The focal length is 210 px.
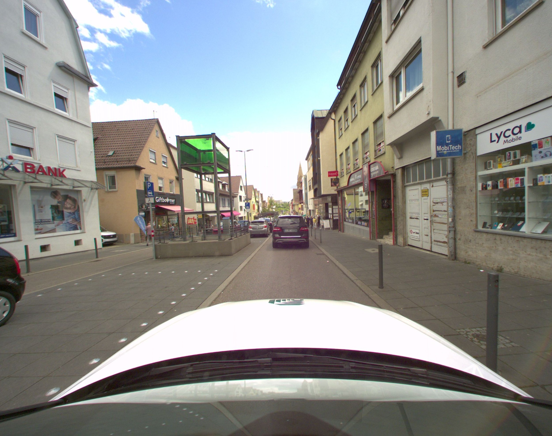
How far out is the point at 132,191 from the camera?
59.8ft

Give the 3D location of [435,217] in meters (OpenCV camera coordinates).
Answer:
(5.16, -0.03, 6.74)

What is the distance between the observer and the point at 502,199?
5541 millimetres

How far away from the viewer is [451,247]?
5785mm

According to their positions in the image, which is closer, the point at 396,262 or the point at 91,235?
the point at 396,262

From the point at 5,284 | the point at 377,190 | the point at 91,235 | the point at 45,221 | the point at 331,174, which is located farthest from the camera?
the point at 331,174

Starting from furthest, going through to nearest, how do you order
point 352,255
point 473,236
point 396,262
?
point 352,255
point 396,262
point 473,236

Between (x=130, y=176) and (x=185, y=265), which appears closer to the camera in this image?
(x=185, y=265)

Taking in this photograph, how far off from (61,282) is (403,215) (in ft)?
37.9

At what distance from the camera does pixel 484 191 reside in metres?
5.07

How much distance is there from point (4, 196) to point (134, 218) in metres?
7.04

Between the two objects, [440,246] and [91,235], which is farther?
[91,235]

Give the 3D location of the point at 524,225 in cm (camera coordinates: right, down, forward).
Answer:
(496, 15, 409)

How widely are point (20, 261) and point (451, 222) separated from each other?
9.38 metres

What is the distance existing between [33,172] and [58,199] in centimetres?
227

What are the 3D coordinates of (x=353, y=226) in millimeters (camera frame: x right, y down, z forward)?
(5511, 589, 14932)

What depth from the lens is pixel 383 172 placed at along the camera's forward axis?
29.9ft

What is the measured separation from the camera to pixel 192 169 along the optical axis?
1145 cm

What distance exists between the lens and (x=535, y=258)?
3869 millimetres

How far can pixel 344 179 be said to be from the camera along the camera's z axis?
1639cm

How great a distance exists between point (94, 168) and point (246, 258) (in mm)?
13189

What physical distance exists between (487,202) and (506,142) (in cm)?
142

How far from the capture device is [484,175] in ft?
16.5
